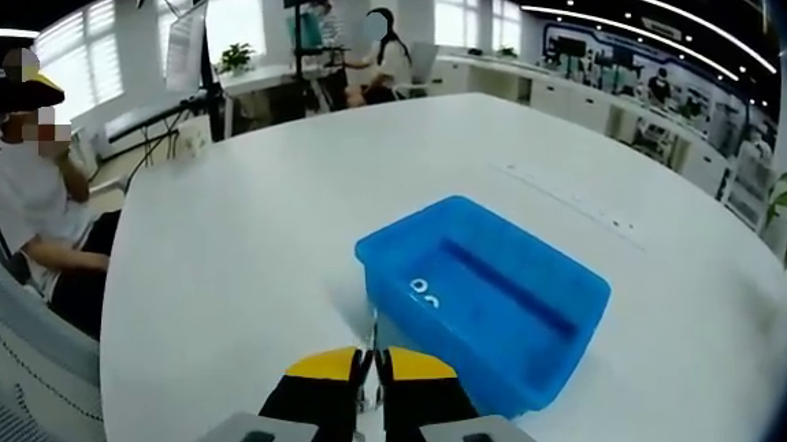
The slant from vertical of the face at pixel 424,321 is 1°.
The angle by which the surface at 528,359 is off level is 0°.
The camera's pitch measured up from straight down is 54°.
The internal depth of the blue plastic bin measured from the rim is 0.049 m.
